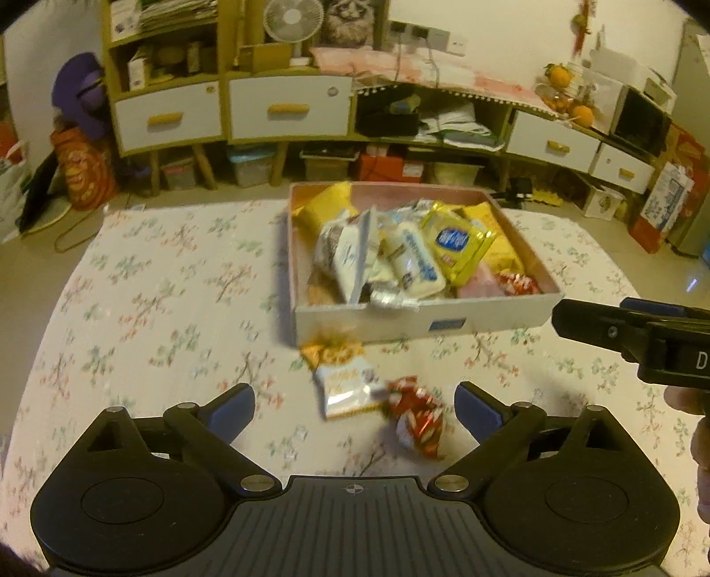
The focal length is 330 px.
Operator: I want to know how far the floral counter seen at [155, 311] is from the snack box seen at [377, 322]. Give it in centimeters. Digits only.
Robot: 21.4
Operator: I need the actual distance from the spot at [610, 288] to the spot at [471, 369], not the on-screen one. Give it in centimeters. Digits only.
Robot: 30.1
Operator: How much extra depth does the spot at [148, 413] have over the spot at [218, 469]? Give it in centimeters. Digits only.
Robot: 14.9
Operator: Can you tell if the floral counter seen at [155, 311] is more than 12 cm away from the camera?
Robot: yes
Operator: For the log: distance between the spot at [459, 29] and the spot at [354, 258]? Give it in centimeters. Digits only.
Robot: 127.9
Operator: From the camera's point of view, is the snack box seen at [377, 322] more than 12 cm away?
Robot: yes
